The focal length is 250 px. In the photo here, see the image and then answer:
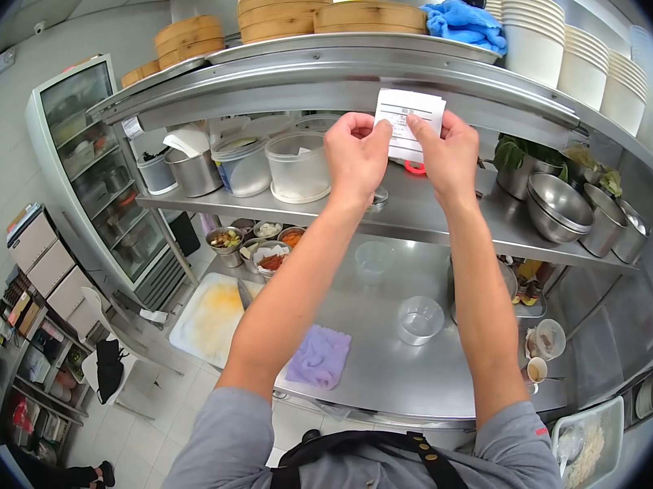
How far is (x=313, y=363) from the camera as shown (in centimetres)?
67.2

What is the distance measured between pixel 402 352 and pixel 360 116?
74.6 centimetres

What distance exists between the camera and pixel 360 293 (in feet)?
3.065

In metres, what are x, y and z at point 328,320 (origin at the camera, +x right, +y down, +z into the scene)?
(0.007, 0.279, 0.903)

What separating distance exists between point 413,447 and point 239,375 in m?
0.255

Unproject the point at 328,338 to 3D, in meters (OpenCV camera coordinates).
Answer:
(0.008, 0.288, 0.735)

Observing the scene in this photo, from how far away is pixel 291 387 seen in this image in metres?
0.639

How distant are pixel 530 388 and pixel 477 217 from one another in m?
0.678

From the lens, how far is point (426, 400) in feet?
1.967

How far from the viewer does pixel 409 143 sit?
0.904 ft

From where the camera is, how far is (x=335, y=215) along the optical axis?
9.92 inches

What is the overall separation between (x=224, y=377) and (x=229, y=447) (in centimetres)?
9.5

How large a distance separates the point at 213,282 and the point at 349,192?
0.817 m

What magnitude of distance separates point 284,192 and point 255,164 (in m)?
0.096

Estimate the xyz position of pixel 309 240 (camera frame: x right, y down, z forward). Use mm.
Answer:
(-18, -4, 263)

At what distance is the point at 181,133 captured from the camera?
418 mm

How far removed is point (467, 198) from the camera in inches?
9.27

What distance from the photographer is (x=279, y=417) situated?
1.224 m
